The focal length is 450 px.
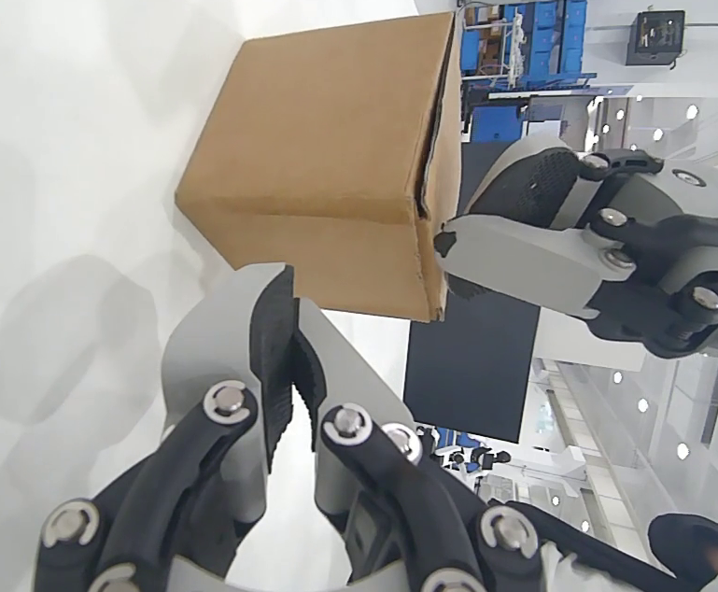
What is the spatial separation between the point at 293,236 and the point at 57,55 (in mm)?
102

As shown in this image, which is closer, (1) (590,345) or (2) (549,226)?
(2) (549,226)

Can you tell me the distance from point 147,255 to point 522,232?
0.419 feet

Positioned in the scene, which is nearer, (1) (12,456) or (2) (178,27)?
(1) (12,456)

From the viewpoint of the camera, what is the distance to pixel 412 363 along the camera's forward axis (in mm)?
1208

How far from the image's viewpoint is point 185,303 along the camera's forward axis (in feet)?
0.566

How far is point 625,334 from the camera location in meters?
0.157

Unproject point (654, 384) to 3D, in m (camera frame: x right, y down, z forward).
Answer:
(4.720, 1.416, 7.703)

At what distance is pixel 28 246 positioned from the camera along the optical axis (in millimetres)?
106

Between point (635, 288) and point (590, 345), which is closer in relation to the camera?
point (635, 288)

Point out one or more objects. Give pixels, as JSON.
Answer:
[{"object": "carton", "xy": [322, 133]}]

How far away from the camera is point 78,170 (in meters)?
0.120

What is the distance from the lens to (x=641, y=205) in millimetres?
180

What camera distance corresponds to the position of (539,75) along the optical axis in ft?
22.111

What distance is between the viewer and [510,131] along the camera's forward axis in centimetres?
751.4

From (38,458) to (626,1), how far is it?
8.567 m

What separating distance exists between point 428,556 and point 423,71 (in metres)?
0.181

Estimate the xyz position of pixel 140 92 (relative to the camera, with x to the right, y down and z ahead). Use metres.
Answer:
(-0.073, -0.069, 0.141)
